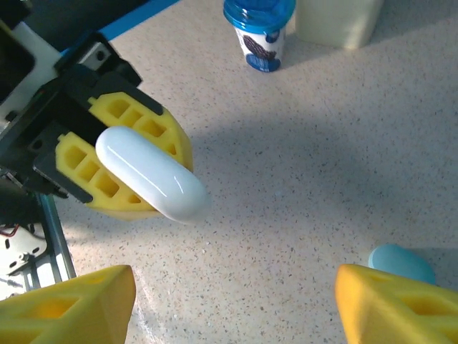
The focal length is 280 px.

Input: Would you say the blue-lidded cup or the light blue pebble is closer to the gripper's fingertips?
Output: light blue pebble
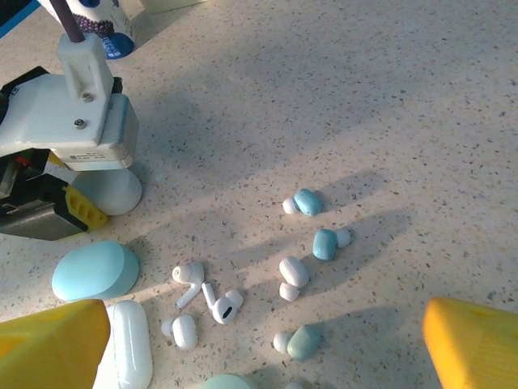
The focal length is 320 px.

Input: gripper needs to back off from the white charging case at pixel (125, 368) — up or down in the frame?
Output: up
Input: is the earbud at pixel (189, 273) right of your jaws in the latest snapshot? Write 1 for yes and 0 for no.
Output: 0
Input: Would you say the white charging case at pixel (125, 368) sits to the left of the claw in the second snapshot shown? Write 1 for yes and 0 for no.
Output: 1
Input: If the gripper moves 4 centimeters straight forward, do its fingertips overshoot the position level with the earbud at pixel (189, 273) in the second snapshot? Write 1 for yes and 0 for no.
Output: 0
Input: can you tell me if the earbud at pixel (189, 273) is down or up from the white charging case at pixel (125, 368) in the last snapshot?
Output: up
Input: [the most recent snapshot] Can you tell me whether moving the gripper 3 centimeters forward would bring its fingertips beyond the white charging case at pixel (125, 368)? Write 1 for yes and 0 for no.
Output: 0
